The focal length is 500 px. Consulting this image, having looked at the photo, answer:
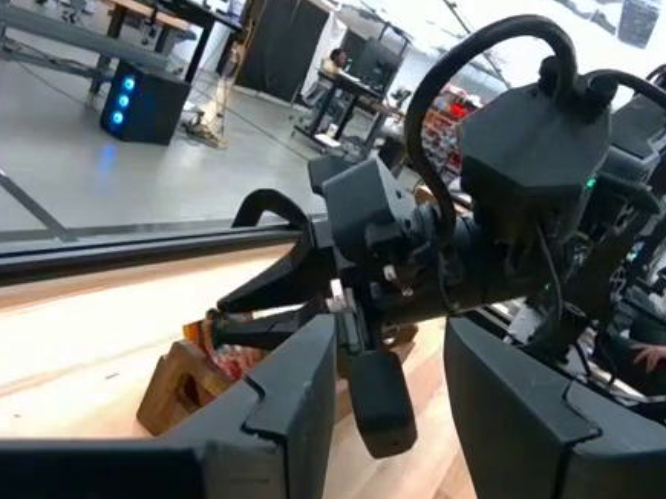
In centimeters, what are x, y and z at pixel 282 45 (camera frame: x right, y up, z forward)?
(-44.2, 180.6, 442.0)

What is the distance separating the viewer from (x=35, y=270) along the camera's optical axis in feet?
1.275

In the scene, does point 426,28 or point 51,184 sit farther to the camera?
point 426,28

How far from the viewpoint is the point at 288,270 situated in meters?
0.319

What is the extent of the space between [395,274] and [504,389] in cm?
18.3

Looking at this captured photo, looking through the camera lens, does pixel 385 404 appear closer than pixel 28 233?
Yes

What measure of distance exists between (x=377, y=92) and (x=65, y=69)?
8.356 feet

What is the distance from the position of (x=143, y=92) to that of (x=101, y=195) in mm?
901

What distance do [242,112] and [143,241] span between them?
4.362m

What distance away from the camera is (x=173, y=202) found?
8.411ft

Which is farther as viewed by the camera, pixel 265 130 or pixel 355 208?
pixel 265 130

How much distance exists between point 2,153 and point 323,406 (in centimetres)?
259.6

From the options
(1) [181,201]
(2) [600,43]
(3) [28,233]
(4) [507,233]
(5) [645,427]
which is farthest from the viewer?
(2) [600,43]

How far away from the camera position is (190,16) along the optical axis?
3424 millimetres

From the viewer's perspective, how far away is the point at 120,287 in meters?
0.435

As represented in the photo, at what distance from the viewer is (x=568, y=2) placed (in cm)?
414.5

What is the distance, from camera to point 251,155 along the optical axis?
13.251 ft

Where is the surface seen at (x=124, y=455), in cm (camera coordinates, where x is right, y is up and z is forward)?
(-1.5, -1.5, 3.6)

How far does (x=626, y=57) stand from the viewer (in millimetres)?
4094

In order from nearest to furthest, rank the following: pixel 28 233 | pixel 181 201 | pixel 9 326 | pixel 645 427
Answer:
pixel 645 427
pixel 9 326
pixel 28 233
pixel 181 201

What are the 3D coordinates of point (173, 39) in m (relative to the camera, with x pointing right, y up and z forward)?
(-1.071, 1.419, 3.398)

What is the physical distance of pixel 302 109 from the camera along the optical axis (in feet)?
15.432

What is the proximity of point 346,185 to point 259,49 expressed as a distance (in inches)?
176.61
